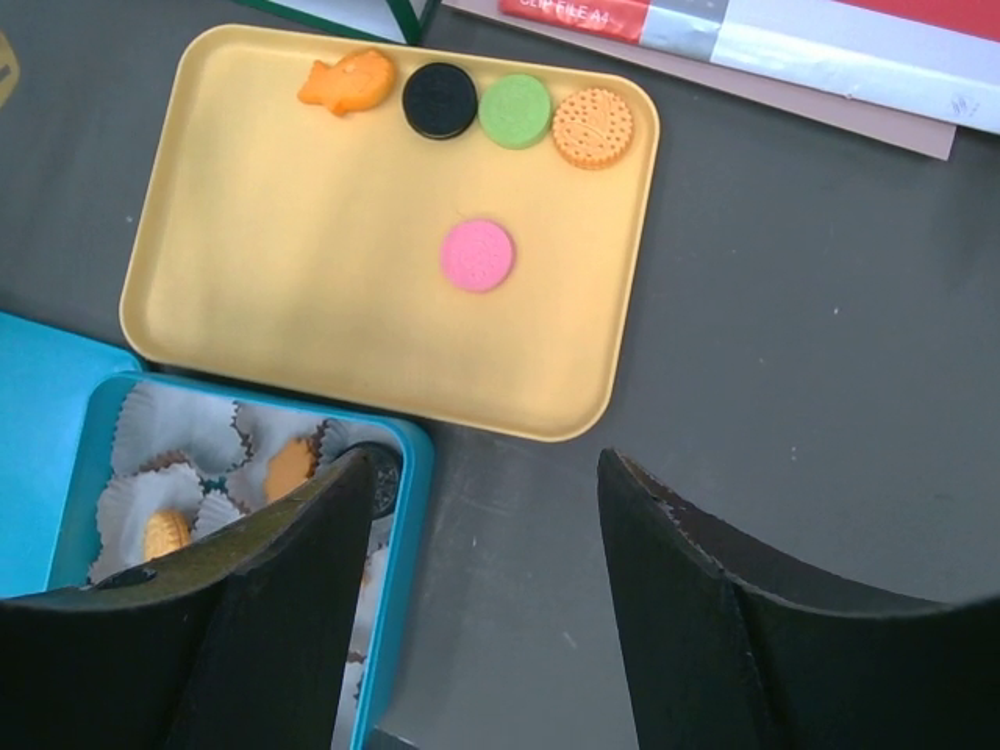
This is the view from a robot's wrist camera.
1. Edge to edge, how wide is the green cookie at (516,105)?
I'd estimate 0.045 m.
